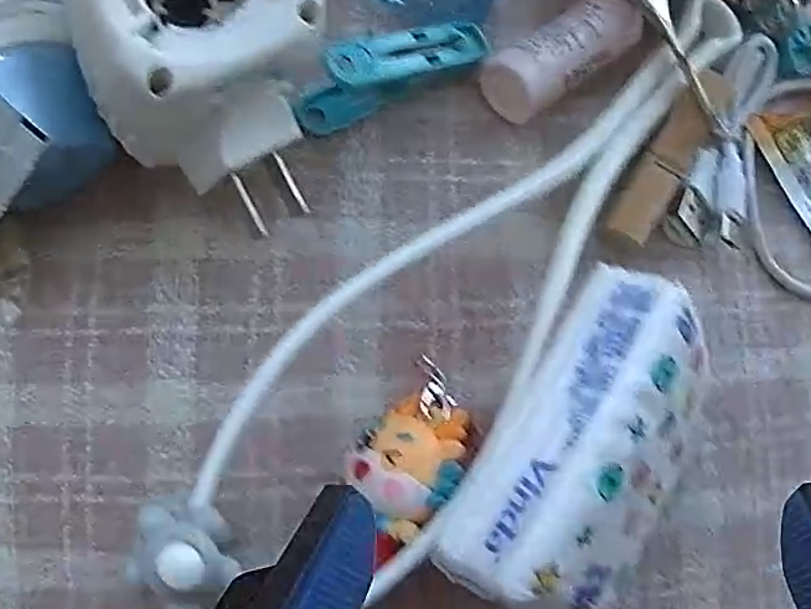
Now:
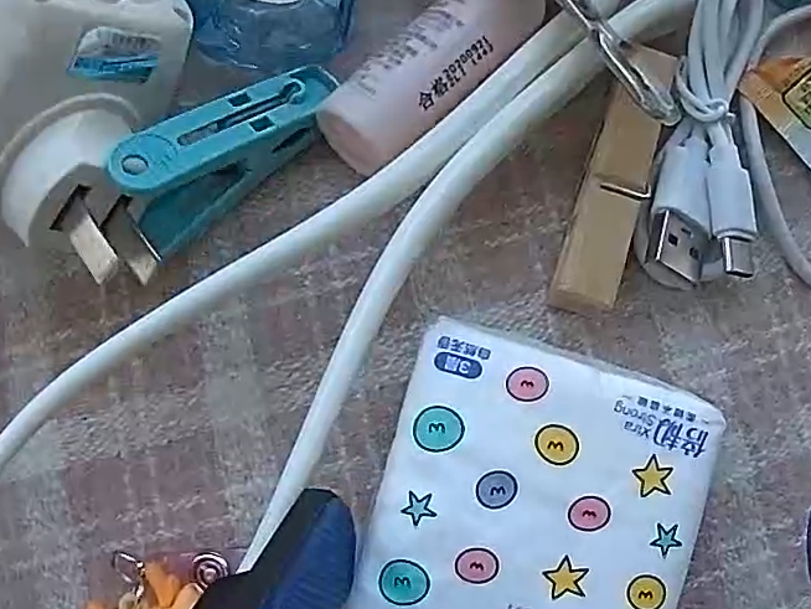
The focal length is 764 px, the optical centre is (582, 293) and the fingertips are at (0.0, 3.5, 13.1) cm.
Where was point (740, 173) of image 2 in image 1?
[740, 178]
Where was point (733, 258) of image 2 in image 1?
[728, 233]
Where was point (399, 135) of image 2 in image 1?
[547, 100]
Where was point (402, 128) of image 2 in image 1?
[550, 95]
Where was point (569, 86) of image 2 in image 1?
[669, 102]
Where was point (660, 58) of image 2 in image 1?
[705, 88]
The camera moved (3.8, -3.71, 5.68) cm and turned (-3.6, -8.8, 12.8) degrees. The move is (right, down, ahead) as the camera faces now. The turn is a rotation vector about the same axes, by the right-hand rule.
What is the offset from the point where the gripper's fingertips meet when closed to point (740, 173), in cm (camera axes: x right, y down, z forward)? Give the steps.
In image 1: (740, 178)
Lens distortion: small
Corrected for the turn = (740, 178) rotated by (3.6, 8.8, -12.8) degrees = (832, 75)
Parallax in y = 75 - 173 = -98 px
Pixels from centre = 75 - 293 = -218 px
Depth = (focal length · move down - pixels from centre · move ahead) / parallax = (764 · (-3.71) - (-218) · 5.68) / (-98) = (-2834.44 - (-1238.24)) / (-98) = -1596.2 / (-98) = 16.3 cm
Right of the camera = (x - centre x) · depth / focal length = (740 - 582) · 16.3 / 764 = 3.4 cm
Down from the camera = (y - centre y) · depth / focal length = (173 - 293) · 16.3 / 764 = -2.6 cm
Offset = (right, down, depth) - fingertips = (3.4, -2.6, 16.3) - (0.0, 3.5, 13.1) = (3.4, -6.1, 3.2) cm
Is that point where the fingertips would close? no
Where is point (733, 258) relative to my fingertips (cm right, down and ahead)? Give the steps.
In image 1: (728, 233)
Lens distortion: small
Corrected for the turn = (728, 233) rotated by (3.6, 8.8, -12.8) degrees = (832, 135)
Parallax in y = 135 - 258 = -123 px
Pixels from centre = 135 - 293 = -158 px
Depth = (focal length · move down - pixels from centre · move ahead) / parallax = (764 · (-3.71) - (-158) · 5.68) / (-123) = (-2834.44 - (-897.44)) / (-123) = -1937 / (-123) = 15.7 cm
Right of the camera = (x - centre x) · depth / focal length = (733 - 582) · 15.7 / 764 = 3.1 cm
Down from the camera = (y - centre y) · depth / focal length = (258 - 293) · 15.7 / 764 = -0.7 cm
Offset = (right, down, depth) - fingertips = (3.1, -0.7, 15.7) - (0.0, 3.5, 13.1) = (3.1, -4.2, 2.6) cm
Is that point where the fingertips would close? no
